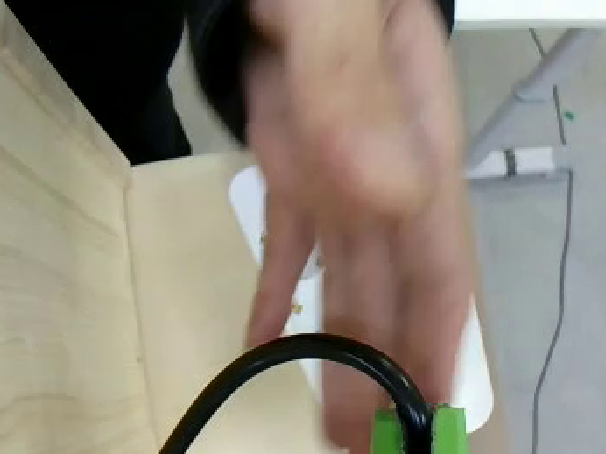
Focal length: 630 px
depth at the point at x=538, y=188: 1.380 m
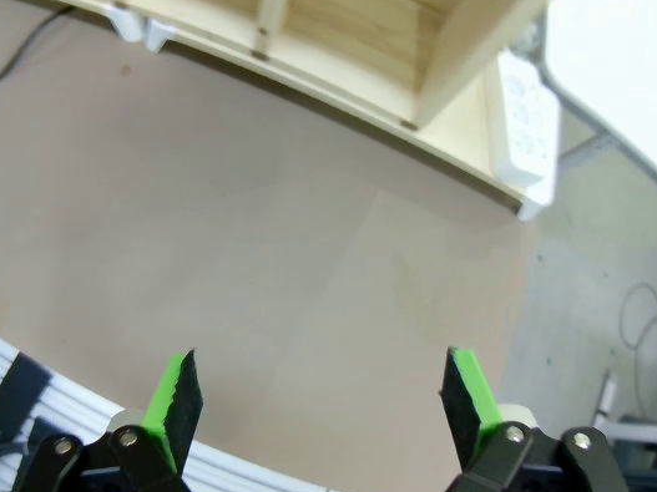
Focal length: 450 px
depth at the point at x=251, y=102: 0.537 m
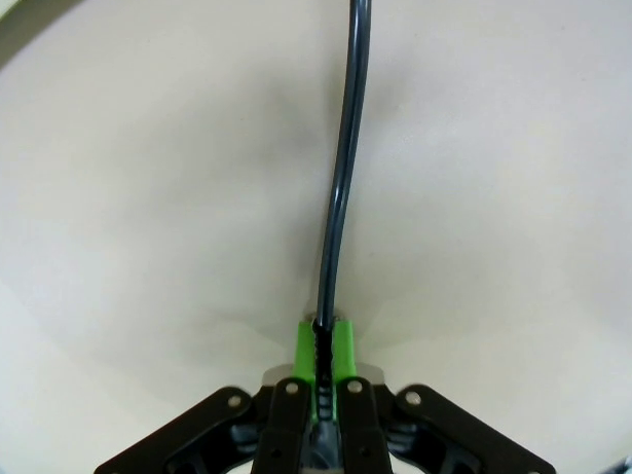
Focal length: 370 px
depth at the point at x=104, y=277: 0.158 m
